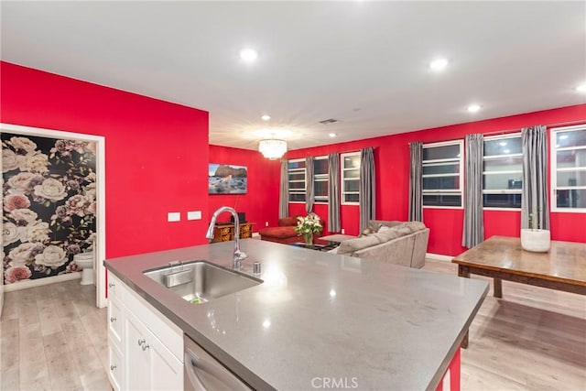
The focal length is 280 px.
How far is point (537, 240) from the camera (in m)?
2.828
